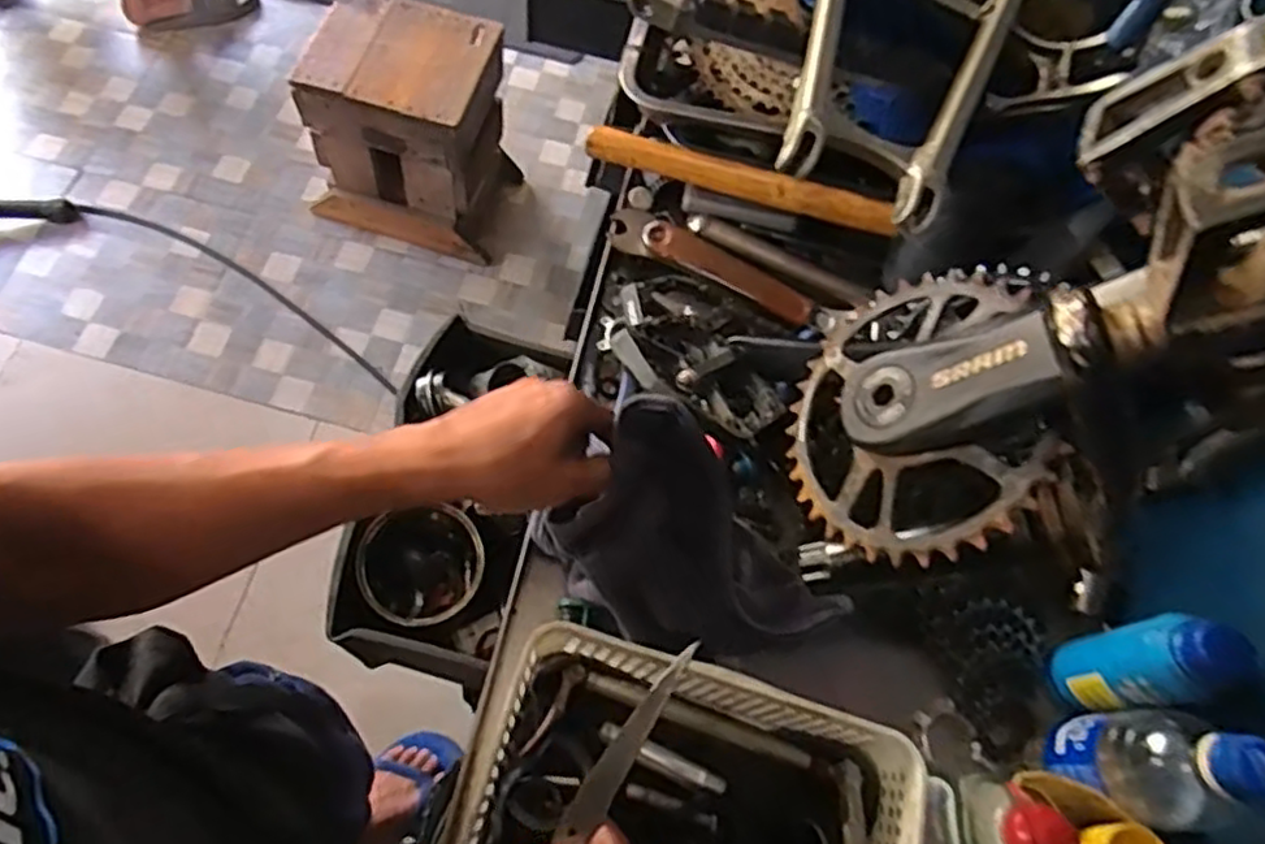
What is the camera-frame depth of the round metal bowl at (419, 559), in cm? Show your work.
Edge pixels: (354, 566), (485, 566)
Physical size across the view ≈ 10.9 cm
Apparent size = 485 - 354 = 131 px
Focal length ≈ 810 px
Distance from the camera = focal length · physical size / apparent size = 810 · 10.9 / 131 = 67.4 cm
